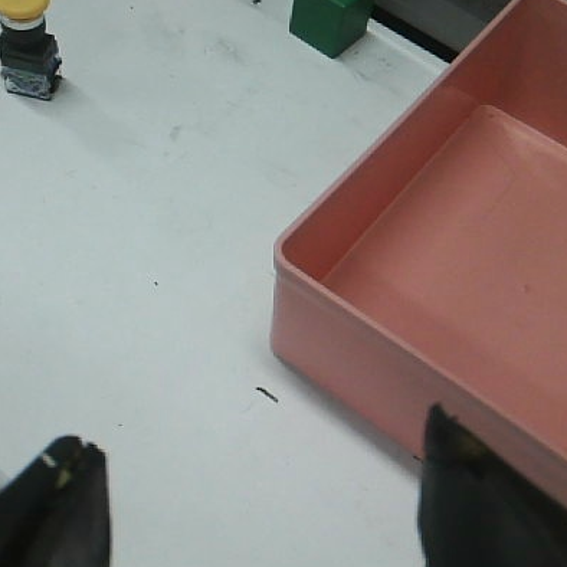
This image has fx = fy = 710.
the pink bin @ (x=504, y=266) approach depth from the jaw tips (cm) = 36.9
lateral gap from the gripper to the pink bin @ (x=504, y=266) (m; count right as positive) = 0.173
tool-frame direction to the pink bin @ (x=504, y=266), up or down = down
